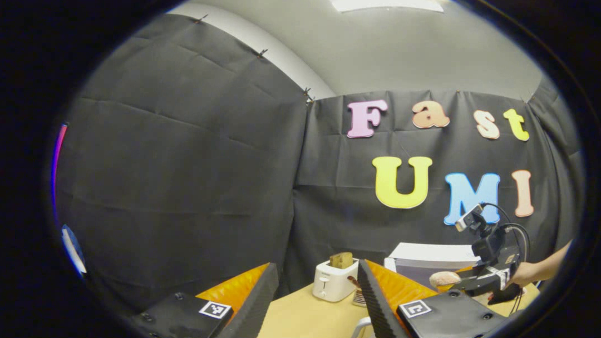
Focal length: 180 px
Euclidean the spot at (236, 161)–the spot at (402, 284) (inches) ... 34.9
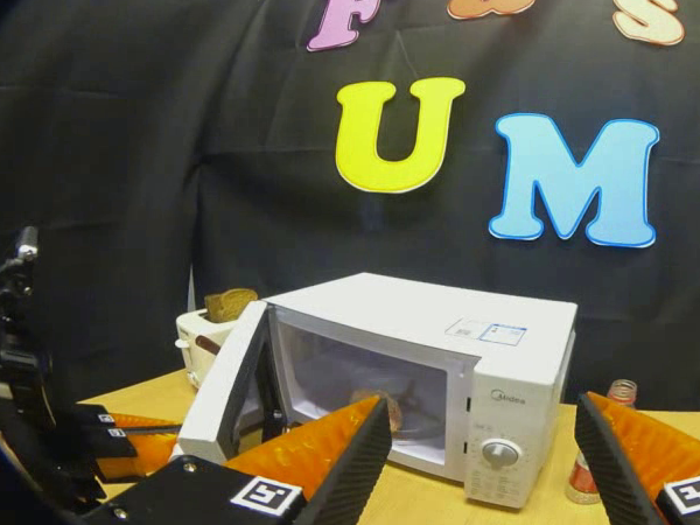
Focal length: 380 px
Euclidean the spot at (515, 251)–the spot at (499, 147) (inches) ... 10.6
